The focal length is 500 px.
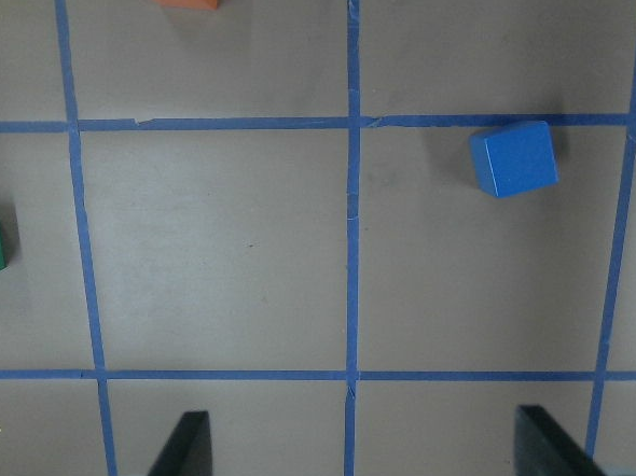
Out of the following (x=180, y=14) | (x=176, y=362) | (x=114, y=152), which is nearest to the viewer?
(x=180, y=14)

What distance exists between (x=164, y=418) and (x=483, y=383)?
12.48 inches

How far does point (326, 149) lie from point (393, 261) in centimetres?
11.9

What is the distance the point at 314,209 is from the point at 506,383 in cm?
25.3

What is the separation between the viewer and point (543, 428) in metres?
0.13

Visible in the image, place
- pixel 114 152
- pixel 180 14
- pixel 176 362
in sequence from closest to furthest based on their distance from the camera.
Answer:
pixel 180 14 < pixel 114 152 < pixel 176 362

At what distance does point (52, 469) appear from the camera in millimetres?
514

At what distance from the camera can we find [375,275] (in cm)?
46.3

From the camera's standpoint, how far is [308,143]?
1.435ft

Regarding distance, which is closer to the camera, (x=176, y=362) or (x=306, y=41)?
(x=306, y=41)

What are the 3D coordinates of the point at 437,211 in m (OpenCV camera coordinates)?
(0.107, -0.024, 0.447)

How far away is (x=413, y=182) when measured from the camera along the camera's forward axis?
44.2cm

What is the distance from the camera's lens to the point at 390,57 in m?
0.42

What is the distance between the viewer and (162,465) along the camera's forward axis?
11.6cm

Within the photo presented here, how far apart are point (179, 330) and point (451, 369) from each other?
26.4 cm

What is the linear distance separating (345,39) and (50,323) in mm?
378

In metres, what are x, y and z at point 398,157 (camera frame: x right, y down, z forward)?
(0.070, -0.070, 0.437)

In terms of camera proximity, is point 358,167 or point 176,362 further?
point 176,362

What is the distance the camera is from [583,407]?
1.599 feet

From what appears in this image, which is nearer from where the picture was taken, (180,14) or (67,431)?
(180,14)

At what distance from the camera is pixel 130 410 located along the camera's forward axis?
497 millimetres

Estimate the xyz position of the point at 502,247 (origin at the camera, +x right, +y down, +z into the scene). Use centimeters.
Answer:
(16.8, 0.8, 45.3)

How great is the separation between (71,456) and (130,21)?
1.396 ft
